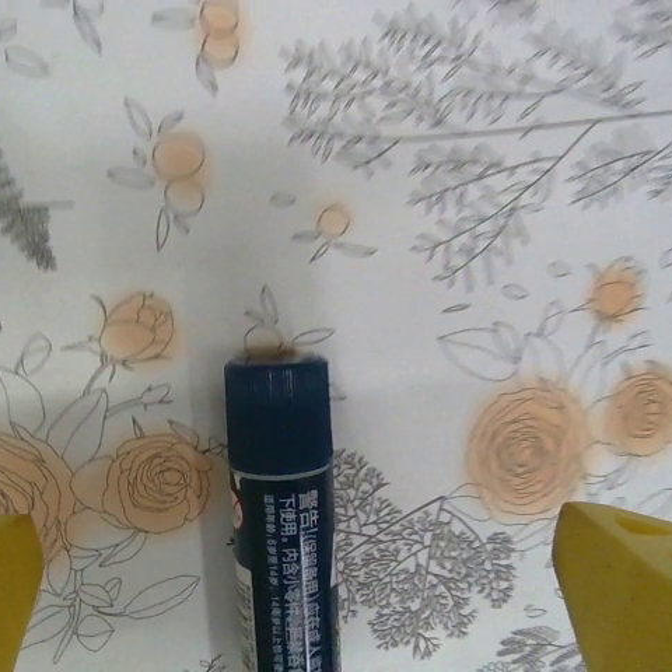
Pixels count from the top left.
<question>What lateral and vertical jog brings the TCP onto the line toward the dark blue glue stick near (275,395)?</question>
<answer>0.4 cm left, 0.5 cm up</answer>
<question>Along the direction of approach, how far does the dark blue glue stick near (275,395) lie ahead of the tips?</question>
<answer>Roughly 3.8 cm</answer>
